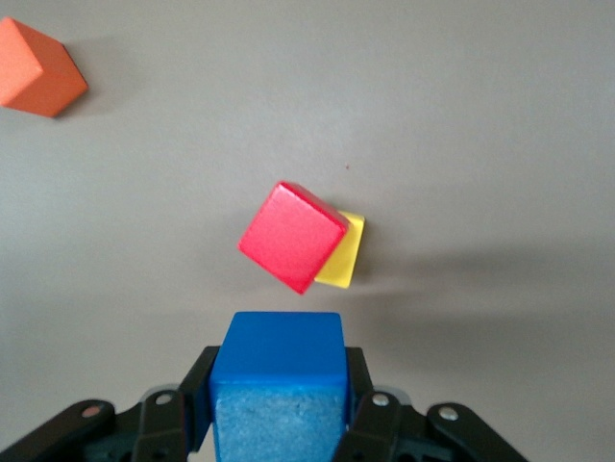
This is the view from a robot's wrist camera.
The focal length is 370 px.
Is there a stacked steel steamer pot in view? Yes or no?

no

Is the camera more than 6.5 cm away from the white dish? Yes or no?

This photo doesn't show any white dish.

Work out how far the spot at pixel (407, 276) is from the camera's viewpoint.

about 30.3 cm

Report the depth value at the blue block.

about 12.5 cm

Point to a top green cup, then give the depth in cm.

I can't answer that: there isn't a top green cup in the photo.

